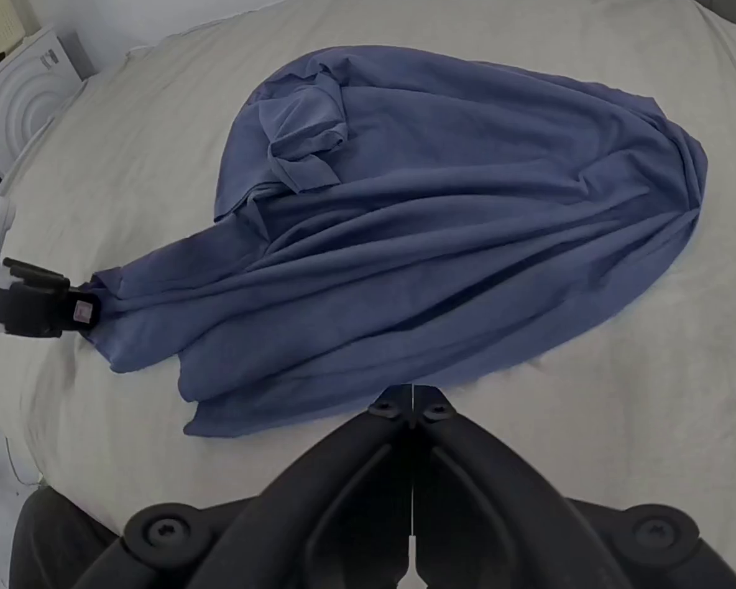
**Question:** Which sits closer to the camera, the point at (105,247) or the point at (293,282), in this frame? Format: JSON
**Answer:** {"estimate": "point at (293,282)"}

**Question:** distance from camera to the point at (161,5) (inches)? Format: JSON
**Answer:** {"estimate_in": 34}

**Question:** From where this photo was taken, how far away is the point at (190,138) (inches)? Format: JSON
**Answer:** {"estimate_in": 15}

